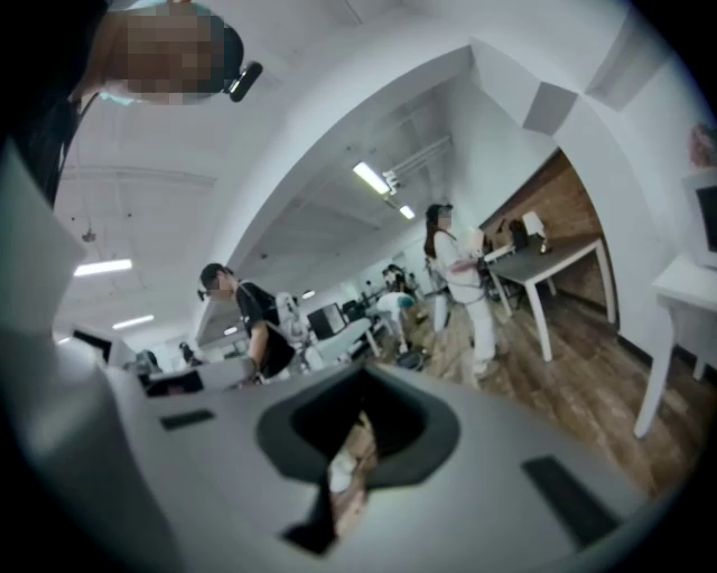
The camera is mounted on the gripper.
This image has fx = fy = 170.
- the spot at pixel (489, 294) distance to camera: 9.3 feet
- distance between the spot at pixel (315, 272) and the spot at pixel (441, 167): 16.4 feet
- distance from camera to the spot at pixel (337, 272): 19.0 feet
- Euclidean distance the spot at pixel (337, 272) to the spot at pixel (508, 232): 16.1 feet
